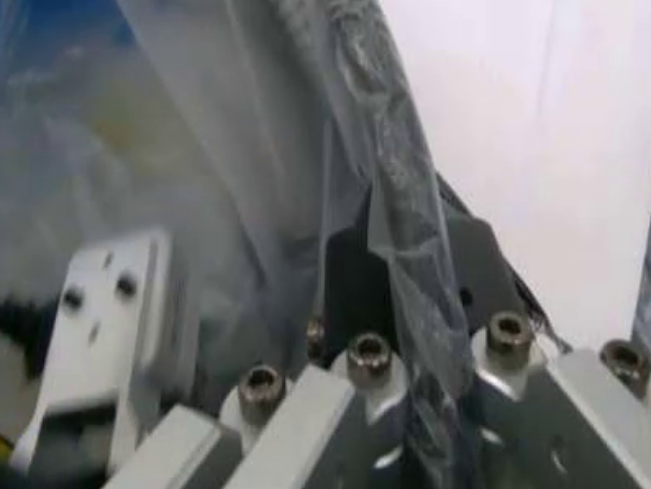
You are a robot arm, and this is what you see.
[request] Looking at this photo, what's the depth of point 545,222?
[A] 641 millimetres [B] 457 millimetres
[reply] B
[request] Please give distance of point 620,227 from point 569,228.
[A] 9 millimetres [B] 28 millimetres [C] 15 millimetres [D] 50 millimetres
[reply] D
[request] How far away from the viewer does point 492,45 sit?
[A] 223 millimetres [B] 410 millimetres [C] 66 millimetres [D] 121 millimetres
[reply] B
